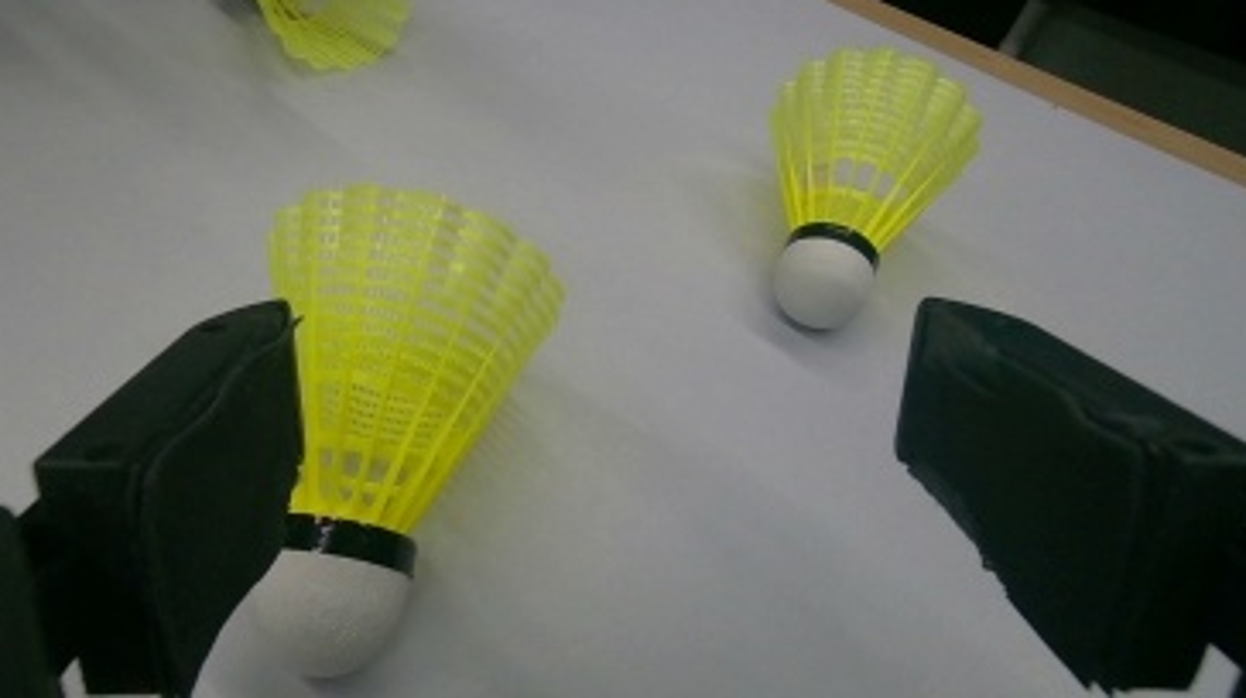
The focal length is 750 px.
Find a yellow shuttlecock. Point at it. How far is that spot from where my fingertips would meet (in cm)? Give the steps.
Where the fingertips would meet: pixel (594, 330), depth ≈ 11.2 cm
Yellow shuttlecock: pixel (422, 295), depth ≈ 13.6 cm
Ahead = object depth − fingertip depth = 13.6 − 11.2 = 2.4 cm
Right of the fingertips ≈ -2.9 cm
Down from the fingertips ≈ -0.5 cm
Straight-line distance = √(ahead² + right² + down²) = √(2.4² + (-2.9)² + (-0.5)²) = 3.8 cm
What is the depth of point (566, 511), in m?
0.165
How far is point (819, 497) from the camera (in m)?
0.177
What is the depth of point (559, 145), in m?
0.269
